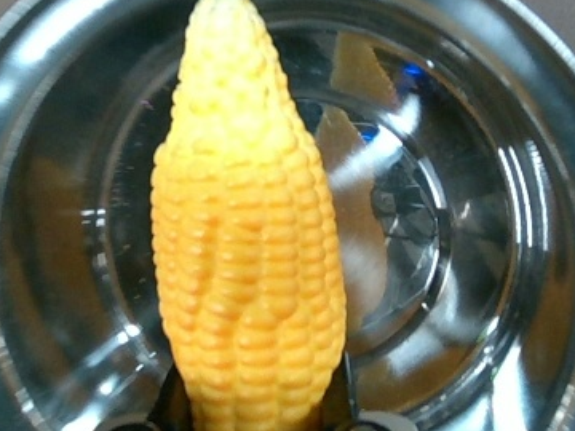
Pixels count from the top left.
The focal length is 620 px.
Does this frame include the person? No
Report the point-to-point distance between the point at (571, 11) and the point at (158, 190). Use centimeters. Roughly 22.6 cm
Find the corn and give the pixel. (245, 270)
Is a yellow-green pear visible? No
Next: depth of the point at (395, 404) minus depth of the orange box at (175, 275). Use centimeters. I'd need a view that shows the orange box, and this one doesn't.
